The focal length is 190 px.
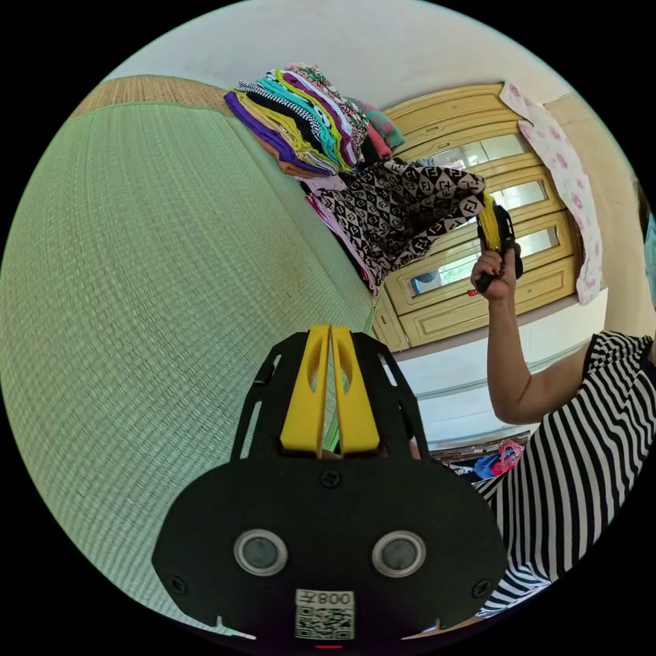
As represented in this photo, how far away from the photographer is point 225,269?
8.65 inches

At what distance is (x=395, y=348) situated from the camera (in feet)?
6.303

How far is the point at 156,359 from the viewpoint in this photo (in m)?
0.128

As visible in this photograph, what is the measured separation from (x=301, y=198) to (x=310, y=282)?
29.0 centimetres

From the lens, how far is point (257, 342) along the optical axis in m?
0.232

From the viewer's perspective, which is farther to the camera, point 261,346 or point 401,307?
point 401,307

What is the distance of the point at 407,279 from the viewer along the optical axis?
1488mm

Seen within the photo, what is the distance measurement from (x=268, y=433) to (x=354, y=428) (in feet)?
0.104

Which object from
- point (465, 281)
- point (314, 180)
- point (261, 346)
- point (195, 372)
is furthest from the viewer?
point (465, 281)

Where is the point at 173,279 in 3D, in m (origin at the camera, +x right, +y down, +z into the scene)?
(-0.163, -0.056, 0.158)

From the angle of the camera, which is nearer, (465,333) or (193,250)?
(193,250)

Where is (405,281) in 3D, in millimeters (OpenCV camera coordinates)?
(636, -437, 1507)

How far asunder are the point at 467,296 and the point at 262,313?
1.748 m

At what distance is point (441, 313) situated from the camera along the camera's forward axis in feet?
5.120

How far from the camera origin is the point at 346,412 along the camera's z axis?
7.2 cm

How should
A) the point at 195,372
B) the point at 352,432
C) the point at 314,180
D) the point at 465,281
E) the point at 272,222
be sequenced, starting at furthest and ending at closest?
the point at 465,281
the point at 314,180
the point at 272,222
the point at 195,372
the point at 352,432

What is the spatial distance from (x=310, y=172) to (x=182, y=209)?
505 mm

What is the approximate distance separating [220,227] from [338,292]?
29.9 cm

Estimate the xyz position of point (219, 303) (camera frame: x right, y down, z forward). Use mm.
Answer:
(-128, -34, 201)

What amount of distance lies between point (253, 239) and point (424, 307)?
1.626 metres

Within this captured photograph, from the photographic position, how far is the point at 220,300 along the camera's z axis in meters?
0.203

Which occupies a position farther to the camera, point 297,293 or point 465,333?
point 465,333

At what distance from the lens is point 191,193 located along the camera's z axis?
0.620ft
